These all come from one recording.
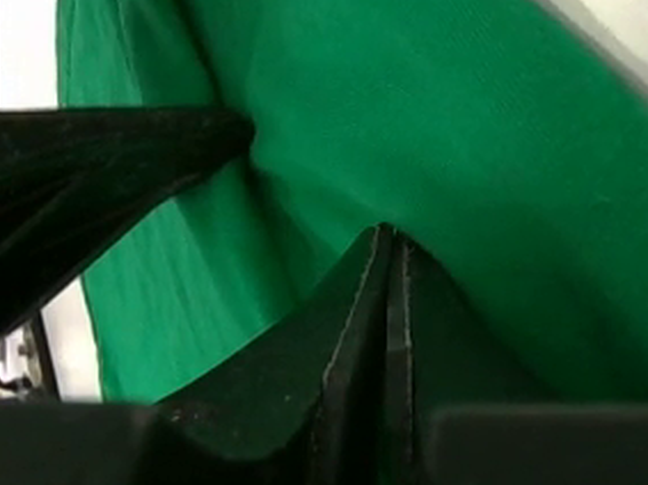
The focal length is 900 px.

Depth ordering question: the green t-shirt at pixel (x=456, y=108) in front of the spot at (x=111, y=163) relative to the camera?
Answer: yes
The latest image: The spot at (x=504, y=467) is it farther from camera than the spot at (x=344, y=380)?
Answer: no
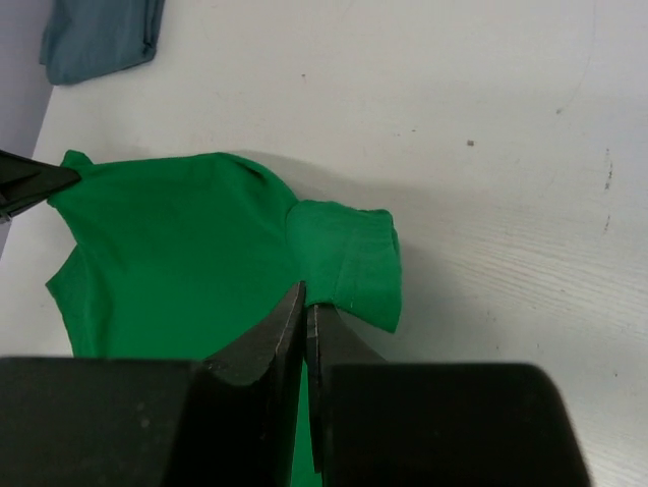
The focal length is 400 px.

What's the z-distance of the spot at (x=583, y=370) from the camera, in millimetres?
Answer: It's roughly 298mm from the lens.
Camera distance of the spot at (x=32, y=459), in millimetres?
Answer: The spot at (x=32, y=459) sits about 29mm away.
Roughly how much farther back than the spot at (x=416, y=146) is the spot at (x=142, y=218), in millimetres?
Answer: 113mm farther.
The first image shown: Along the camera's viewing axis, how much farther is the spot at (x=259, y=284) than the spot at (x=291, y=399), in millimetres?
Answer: Approximately 132mm.
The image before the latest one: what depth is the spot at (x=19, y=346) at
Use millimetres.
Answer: I'd estimate 696mm.
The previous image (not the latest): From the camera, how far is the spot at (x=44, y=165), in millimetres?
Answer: Roughly 184mm from the viewpoint.
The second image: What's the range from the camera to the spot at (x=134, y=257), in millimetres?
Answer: 510mm from the camera.
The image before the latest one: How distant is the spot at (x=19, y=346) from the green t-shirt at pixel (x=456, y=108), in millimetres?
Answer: Approximately 622mm.
